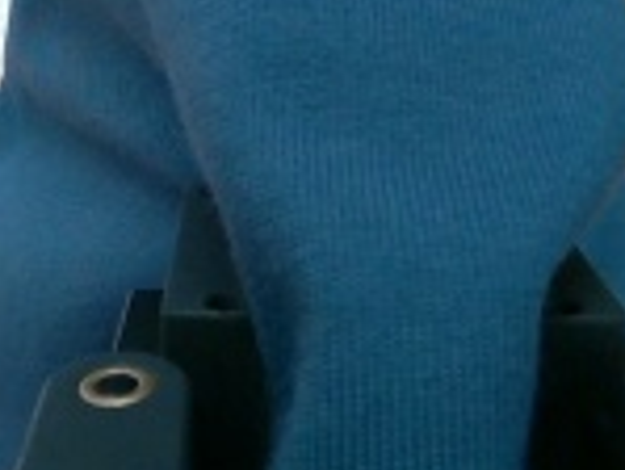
### How distant is the spot at pixel [509, 446] from the cloth at [375, 107]? I need it in cm.
3.0 cm

### Checking: how far is the cloth at [375, 107] from my camera right now? I need it in cm.
7.9 cm

### In terms of depth, which comes first from the camera: the spot at pixel [157, 140] or the spot at pixel [245, 442]?
The spot at pixel [245, 442]

### Using depth, how far is the spot at pixel [392, 354] from the spot at pixel [539, 262]? I need it in cm.
1.5 cm

### need distance the spot at pixel [392, 321] to the spot at pixel [157, 140]
I need it in cm.
5.6 cm

### For this image, determine the depth of the spot at pixel [509, 446]. I need it in cm.
7.2 cm

### From where this photo was taken, how far away is the spot at pixel [392, 321]? I need it in cm.
7.3 cm

